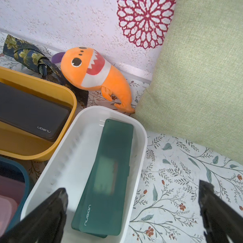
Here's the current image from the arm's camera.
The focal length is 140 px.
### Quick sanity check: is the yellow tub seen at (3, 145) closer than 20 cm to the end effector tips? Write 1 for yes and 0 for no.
0

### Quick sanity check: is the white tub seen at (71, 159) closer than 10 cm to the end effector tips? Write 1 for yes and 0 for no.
0

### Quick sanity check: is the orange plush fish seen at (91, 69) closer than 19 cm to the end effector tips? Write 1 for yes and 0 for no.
0

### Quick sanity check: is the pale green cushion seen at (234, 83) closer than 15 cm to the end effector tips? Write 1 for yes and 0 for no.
0

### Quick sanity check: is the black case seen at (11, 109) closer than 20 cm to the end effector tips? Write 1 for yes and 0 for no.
0

